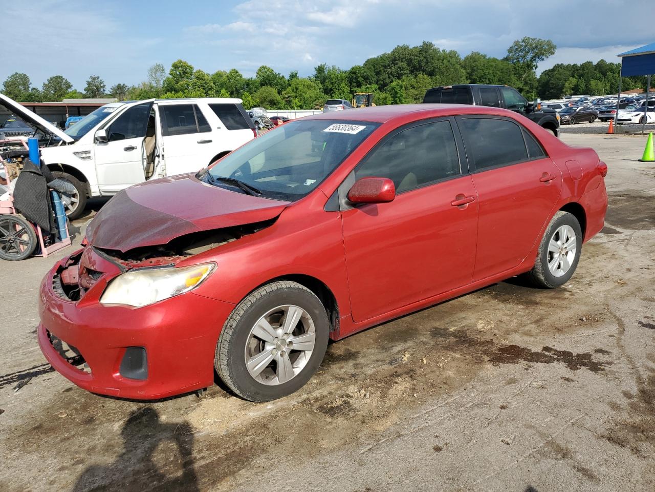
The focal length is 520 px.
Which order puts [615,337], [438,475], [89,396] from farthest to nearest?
[615,337] → [89,396] → [438,475]

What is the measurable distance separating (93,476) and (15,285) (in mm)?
3730

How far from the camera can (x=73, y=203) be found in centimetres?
865

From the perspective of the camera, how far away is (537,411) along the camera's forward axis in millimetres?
2963

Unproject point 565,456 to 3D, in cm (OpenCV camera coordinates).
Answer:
(119, 105, 258)

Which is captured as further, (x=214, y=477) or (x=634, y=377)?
(x=634, y=377)

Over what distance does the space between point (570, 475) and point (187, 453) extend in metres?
1.89

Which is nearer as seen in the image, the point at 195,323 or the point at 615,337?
the point at 195,323

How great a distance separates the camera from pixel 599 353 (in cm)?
362

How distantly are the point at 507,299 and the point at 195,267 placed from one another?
3076 millimetres

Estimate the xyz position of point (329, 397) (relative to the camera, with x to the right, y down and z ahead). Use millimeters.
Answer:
(11, 924, 3150)

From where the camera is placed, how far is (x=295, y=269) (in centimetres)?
301

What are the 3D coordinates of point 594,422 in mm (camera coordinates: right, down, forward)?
(1467, 969, 2844)

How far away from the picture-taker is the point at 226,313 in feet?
9.23

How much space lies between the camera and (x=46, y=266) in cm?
611

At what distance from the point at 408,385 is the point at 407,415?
1.11 ft

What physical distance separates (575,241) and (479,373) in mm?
2090

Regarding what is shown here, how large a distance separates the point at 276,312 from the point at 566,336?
7.56 feet

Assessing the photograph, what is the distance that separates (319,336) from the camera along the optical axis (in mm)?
3215

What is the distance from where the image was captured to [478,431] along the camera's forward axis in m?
2.79

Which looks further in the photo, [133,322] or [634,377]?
[634,377]

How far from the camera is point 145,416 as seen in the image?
302 cm

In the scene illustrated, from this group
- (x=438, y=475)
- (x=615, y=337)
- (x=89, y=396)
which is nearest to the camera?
(x=438, y=475)
